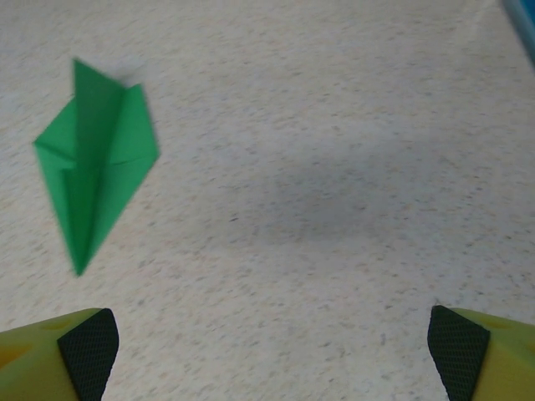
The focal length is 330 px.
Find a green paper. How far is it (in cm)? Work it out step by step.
Pixel: (97, 150)
Opposite edges: (34, 143), (134, 192)
Span in pixels = sqrt((134 - 34)^2 + (192 - 143)^2) = 111 px
True span ≈ 10.4 cm
Distance = focal length * true span / span in pixels = 330 * 10.4 / 111 = 30.9 cm
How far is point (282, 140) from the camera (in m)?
0.319
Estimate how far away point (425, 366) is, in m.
0.235
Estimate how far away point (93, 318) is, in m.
0.083
